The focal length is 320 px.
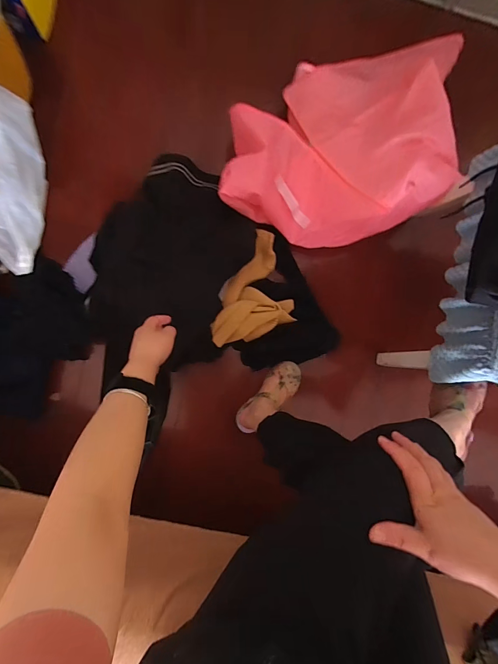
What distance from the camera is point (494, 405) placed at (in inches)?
70.51

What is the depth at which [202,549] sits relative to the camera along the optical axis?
505 mm

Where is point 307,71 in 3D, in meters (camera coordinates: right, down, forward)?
(0.147, -0.658, 0.877)

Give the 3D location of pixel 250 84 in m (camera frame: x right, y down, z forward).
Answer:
(0.000, -0.608, 0.843)

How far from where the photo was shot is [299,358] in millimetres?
923

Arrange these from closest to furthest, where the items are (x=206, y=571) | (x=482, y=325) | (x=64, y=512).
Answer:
(x=64, y=512) → (x=206, y=571) → (x=482, y=325)

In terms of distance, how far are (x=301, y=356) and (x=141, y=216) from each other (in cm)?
54.7

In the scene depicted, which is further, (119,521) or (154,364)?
(154,364)

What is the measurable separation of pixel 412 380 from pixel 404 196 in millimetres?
480

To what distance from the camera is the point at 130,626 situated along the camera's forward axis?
41.2 centimetres

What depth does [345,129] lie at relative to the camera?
837 mm

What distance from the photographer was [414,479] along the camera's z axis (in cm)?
32.3

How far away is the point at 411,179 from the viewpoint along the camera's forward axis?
765mm

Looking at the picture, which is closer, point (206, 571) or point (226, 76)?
point (206, 571)

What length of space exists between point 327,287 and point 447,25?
774 millimetres

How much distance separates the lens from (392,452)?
0.344m

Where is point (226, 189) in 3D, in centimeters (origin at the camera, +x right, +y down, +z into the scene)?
(-5.4, -33.2, 78.2)

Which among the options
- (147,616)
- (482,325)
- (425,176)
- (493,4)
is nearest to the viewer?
(147,616)

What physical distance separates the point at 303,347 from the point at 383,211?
1.251 ft

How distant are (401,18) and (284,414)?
113.3 centimetres

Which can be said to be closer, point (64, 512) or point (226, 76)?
point (64, 512)

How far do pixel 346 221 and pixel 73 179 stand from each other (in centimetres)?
74.1

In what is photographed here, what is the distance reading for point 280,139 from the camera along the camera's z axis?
0.792 metres
